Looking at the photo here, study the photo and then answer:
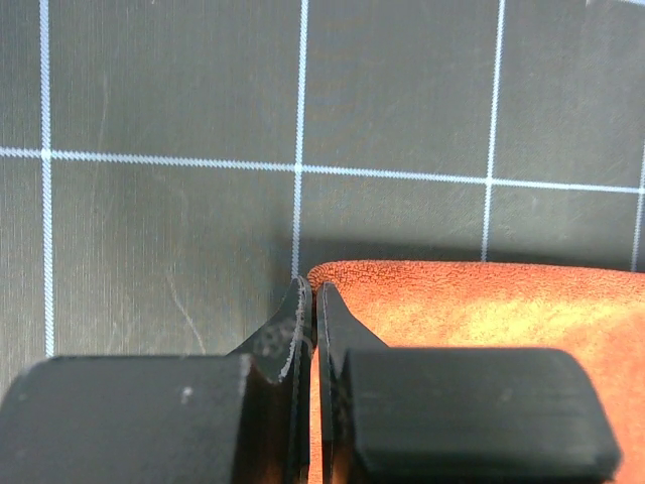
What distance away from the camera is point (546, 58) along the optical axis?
8.42 inches

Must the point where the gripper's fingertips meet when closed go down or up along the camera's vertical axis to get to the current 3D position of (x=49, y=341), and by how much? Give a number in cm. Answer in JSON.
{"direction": "down", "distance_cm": 2.3}

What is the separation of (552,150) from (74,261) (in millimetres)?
248

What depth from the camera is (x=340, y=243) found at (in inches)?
7.64

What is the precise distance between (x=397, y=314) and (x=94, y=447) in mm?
139

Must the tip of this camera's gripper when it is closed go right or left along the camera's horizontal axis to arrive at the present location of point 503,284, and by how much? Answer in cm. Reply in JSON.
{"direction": "right", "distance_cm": 7.7}

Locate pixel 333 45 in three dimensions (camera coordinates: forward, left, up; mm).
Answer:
(184, -4, 93)

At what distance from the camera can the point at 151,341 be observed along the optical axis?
0.577ft

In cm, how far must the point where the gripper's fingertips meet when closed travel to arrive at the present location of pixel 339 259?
4.8

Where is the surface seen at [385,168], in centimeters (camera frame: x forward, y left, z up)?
(19.6, -3.1, 3.7)

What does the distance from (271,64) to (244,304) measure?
11.0cm

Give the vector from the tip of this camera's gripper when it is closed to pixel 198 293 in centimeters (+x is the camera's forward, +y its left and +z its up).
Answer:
(3.0, 5.3, -0.4)

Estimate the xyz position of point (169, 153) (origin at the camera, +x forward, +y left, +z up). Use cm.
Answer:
(17.1, 6.7, 3.9)

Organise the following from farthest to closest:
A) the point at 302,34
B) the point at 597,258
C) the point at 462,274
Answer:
the point at 597,258, the point at 302,34, the point at 462,274

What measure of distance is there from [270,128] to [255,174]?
0.88 inches

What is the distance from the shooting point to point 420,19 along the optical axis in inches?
7.64

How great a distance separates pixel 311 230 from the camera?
0.190 meters

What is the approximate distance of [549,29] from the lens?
21.3 centimetres

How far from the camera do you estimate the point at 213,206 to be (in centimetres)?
17.7

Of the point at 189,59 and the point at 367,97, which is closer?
the point at 189,59

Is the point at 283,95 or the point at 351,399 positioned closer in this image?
the point at 351,399

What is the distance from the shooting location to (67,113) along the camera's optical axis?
0.524 feet

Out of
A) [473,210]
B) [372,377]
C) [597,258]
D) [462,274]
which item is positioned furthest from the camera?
[597,258]

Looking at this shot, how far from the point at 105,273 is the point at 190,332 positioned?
0.045 meters

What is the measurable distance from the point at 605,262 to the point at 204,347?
235 millimetres

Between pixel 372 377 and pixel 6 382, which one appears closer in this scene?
pixel 372 377

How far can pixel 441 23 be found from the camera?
197mm
